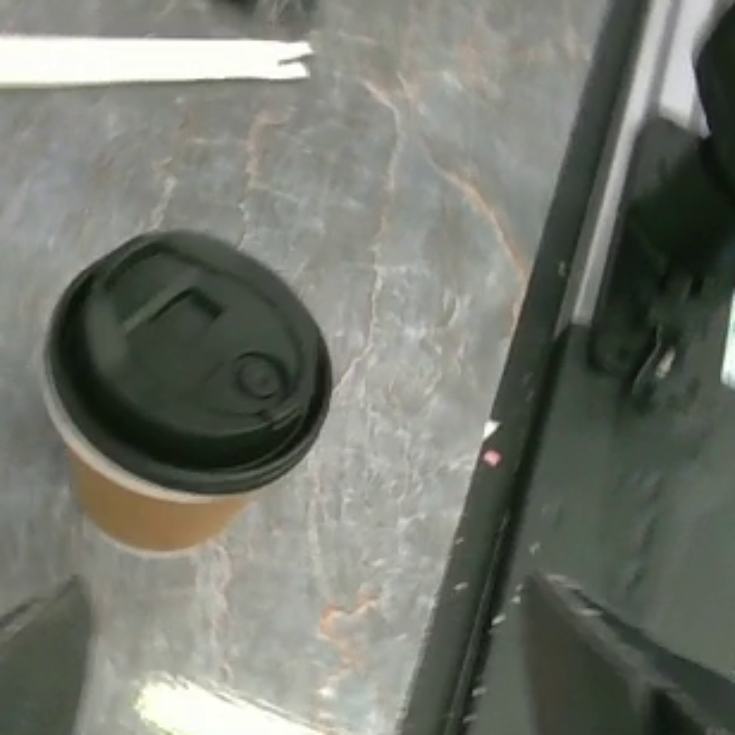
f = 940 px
Find the true width of the black lid at <192, 371>. I need it in millimeters. No need to be exact.

85 millimeters

